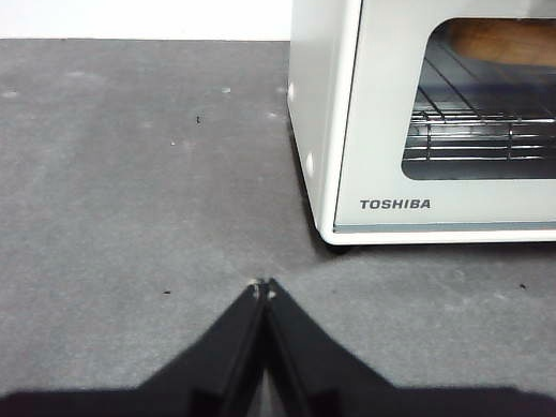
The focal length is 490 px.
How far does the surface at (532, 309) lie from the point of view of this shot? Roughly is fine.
28 cm

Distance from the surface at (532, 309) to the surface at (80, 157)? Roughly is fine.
35 cm

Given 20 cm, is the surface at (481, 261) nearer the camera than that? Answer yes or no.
No

